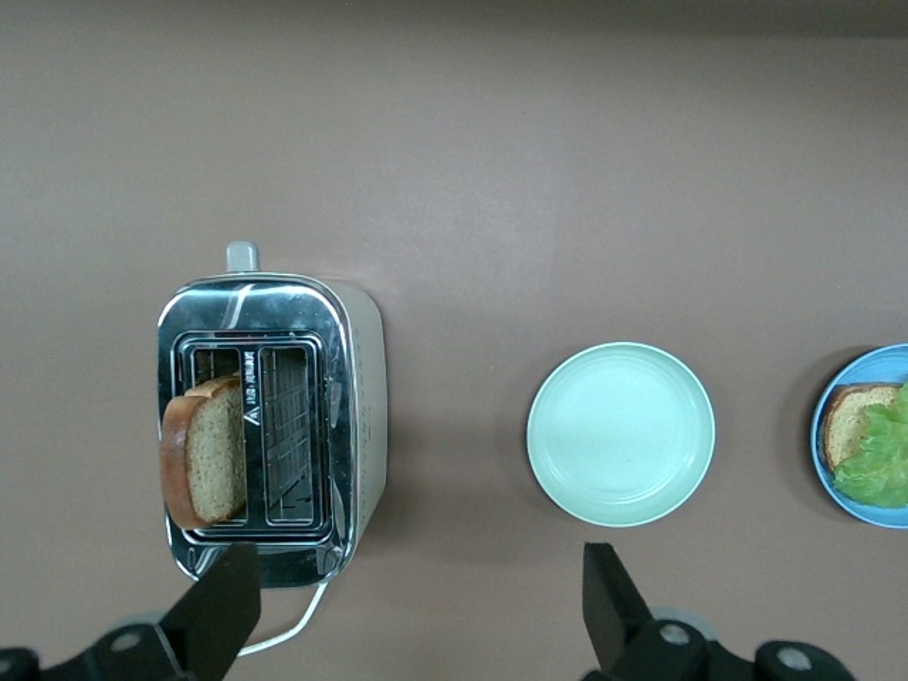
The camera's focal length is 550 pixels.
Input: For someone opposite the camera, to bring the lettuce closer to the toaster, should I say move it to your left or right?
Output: right
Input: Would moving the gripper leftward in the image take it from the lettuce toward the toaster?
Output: yes
